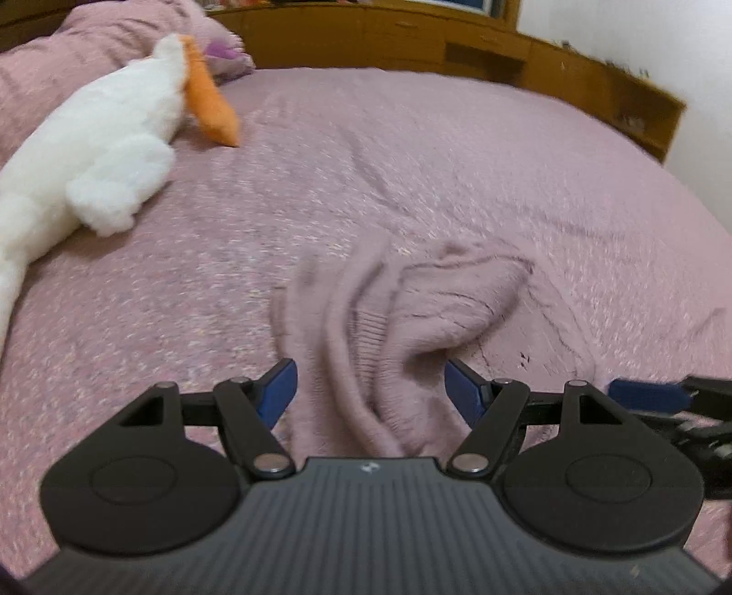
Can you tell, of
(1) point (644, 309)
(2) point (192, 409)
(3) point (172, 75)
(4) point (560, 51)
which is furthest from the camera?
(4) point (560, 51)

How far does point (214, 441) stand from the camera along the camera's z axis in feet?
0.61

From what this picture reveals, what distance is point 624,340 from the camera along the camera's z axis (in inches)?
10.48

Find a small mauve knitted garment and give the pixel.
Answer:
[412,321]

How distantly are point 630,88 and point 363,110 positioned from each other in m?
2.16

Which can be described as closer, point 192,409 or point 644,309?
point 192,409

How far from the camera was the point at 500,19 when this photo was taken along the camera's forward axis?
1.98 meters

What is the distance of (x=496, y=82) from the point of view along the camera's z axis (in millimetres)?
2140

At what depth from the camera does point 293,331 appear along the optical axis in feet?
0.78

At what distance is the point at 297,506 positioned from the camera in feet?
0.16

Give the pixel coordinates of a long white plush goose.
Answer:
(92, 151)

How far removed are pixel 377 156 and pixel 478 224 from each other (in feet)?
0.69

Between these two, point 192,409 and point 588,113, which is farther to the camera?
point 588,113

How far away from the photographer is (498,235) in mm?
388

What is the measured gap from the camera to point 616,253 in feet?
1.26

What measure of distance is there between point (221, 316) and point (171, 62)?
54.1 centimetres

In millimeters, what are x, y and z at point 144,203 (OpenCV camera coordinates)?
(-325, -114, 399)

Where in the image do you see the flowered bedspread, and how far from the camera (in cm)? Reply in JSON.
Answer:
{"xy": [458, 160], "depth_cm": 53.4}

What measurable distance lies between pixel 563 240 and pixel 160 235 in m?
0.51

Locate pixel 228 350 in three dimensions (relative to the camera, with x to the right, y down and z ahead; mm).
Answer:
(-114, 53, 250)
